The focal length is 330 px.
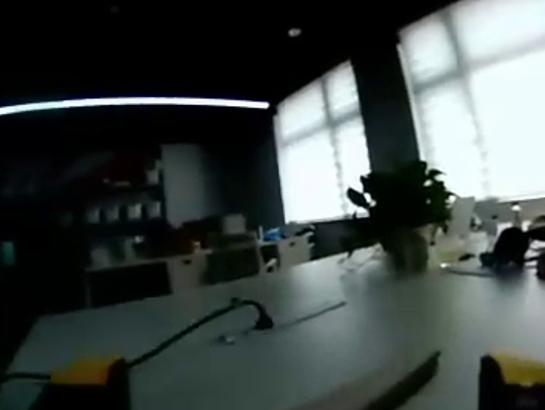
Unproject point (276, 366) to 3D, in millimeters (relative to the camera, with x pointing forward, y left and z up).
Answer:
(428, -1, -233)

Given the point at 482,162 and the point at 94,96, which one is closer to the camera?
the point at 482,162

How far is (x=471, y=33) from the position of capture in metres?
2.07

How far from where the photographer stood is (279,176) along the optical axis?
468.3cm

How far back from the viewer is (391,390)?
266mm

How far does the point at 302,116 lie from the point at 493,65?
257.2cm

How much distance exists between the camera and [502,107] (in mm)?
1974

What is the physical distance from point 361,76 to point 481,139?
1.53 m

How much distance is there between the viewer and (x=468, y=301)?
0.54 m

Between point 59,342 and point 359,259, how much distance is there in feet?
3.73

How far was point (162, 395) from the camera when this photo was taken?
35.7 centimetres

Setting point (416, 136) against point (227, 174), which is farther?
point (227, 174)

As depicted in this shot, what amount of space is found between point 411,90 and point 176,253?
270.1 cm

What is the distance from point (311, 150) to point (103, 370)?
4.06 metres

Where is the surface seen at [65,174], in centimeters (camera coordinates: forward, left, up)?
(404.2, 307.3, 47.0)

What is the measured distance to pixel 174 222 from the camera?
487.5 centimetres

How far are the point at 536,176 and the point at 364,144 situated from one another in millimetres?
1830

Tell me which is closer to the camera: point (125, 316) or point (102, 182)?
point (125, 316)

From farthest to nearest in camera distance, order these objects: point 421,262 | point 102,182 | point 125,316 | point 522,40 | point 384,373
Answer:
point 102,182 → point 522,40 → point 421,262 → point 125,316 → point 384,373

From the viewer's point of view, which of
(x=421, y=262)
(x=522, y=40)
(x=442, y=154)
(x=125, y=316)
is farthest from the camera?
(x=442, y=154)

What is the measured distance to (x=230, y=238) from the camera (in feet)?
9.67

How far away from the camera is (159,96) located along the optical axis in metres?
3.86

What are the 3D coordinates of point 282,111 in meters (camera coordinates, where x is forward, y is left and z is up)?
(4.517, -0.127, 1.341)
